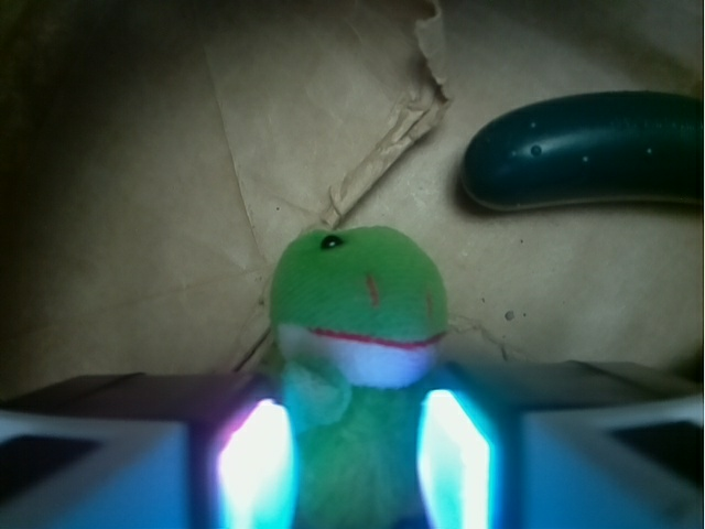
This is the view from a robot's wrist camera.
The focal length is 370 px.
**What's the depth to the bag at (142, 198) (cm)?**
9.4 cm.

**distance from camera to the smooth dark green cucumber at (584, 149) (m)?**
0.067 m.

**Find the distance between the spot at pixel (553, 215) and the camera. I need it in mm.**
85 mm.

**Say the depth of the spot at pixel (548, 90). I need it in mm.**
82 mm.

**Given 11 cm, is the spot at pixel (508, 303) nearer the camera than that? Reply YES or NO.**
YES.

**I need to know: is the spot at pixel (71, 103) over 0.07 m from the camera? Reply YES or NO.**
YES.

